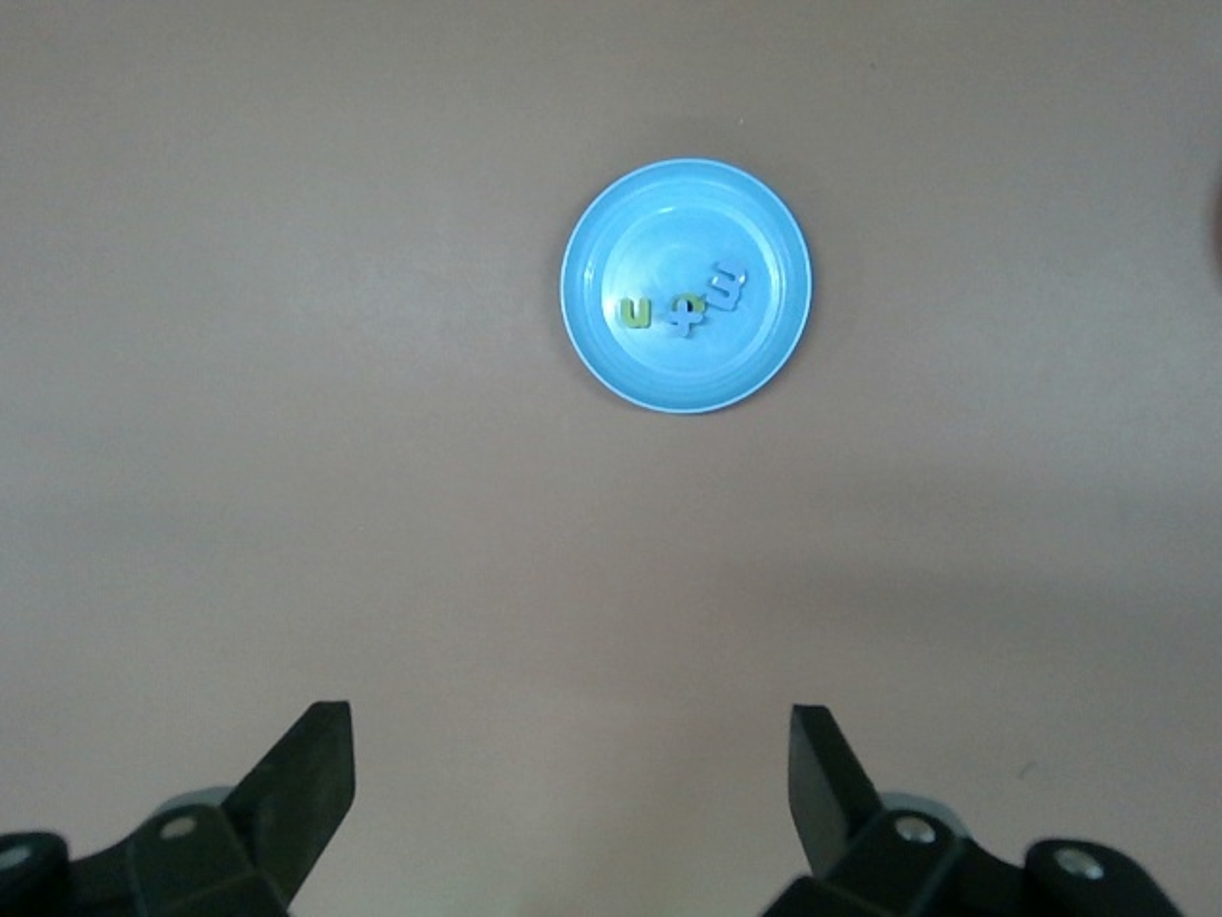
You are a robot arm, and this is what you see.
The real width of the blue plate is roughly 201 mm.
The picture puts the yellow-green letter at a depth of 613 mm.
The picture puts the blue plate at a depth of 602 mm.
